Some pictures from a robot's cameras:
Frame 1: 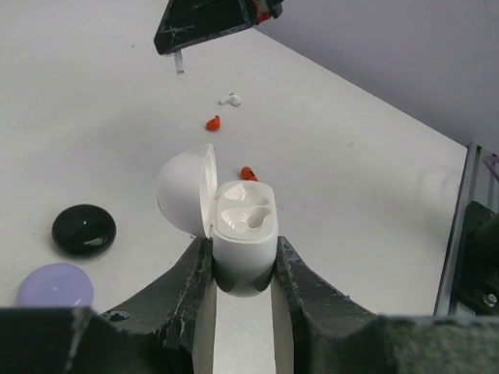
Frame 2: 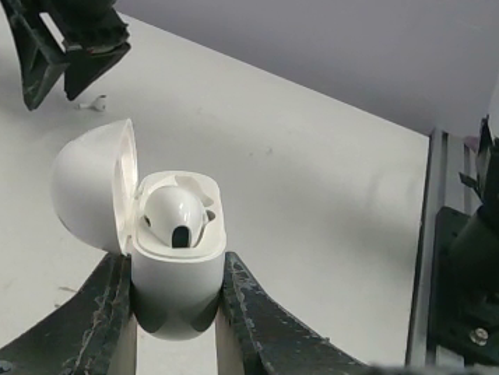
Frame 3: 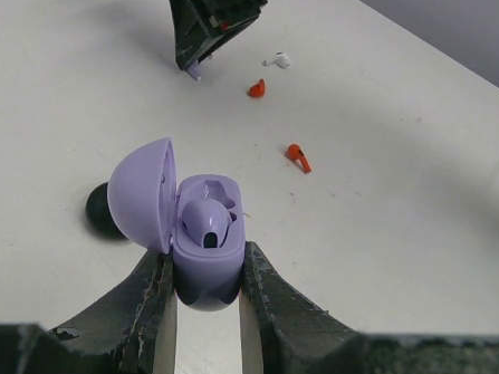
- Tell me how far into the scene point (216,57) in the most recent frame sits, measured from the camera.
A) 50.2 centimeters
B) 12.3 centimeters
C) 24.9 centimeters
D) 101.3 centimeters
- A)
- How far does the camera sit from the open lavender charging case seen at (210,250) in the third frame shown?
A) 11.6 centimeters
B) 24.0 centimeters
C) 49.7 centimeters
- A)
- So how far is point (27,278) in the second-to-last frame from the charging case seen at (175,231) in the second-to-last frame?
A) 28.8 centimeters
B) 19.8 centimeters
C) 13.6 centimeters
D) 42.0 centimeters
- A)
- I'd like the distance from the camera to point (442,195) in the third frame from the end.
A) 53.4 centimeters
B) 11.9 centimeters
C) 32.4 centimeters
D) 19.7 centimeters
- A)
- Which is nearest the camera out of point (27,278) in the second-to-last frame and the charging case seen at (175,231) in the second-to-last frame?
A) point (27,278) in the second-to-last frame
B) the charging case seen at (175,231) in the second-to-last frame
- B)
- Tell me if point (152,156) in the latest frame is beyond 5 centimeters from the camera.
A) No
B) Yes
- B)
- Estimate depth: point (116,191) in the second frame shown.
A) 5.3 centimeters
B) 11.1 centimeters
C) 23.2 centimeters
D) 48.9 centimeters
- B)
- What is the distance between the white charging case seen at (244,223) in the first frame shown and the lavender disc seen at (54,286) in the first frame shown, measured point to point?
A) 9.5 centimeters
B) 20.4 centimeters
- B)
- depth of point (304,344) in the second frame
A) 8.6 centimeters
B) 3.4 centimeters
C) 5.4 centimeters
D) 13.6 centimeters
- A)
